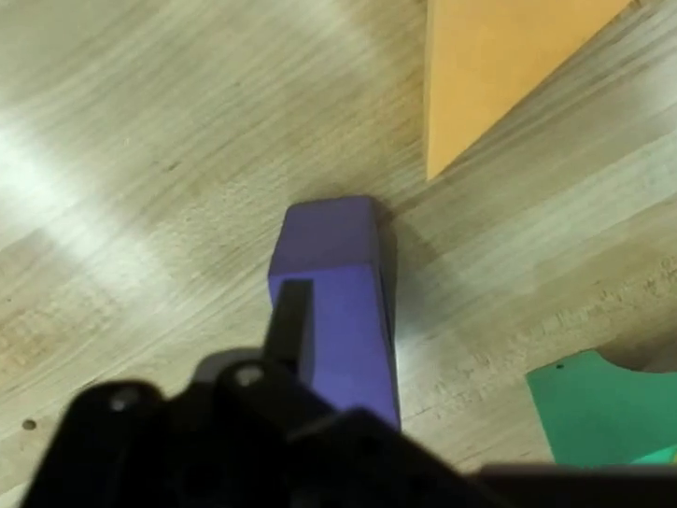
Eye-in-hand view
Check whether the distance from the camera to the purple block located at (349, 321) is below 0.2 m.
No.
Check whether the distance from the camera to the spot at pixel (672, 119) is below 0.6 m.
Yes.
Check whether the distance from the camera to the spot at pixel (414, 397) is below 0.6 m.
Yes.
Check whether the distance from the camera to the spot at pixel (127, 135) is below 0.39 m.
Yes.
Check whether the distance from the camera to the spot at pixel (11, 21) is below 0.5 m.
Yes.
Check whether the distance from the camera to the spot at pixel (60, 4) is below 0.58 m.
Yes.
